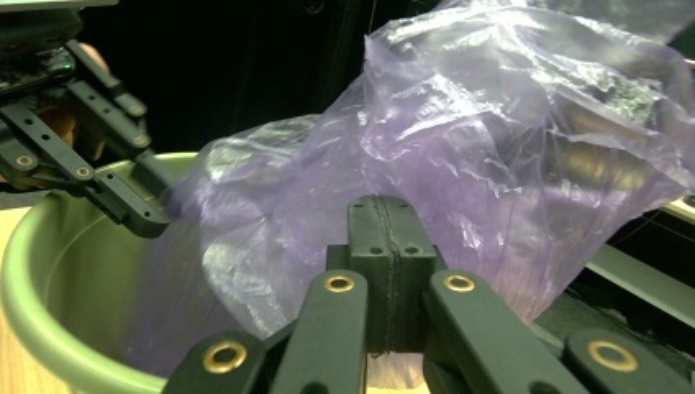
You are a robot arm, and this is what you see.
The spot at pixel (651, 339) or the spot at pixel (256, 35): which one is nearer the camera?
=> the spot at pixel (256, 35)
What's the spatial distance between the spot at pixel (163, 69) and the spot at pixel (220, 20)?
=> 26 centimeters
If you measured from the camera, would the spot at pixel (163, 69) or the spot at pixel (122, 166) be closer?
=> the spot at pixel (122, 166)
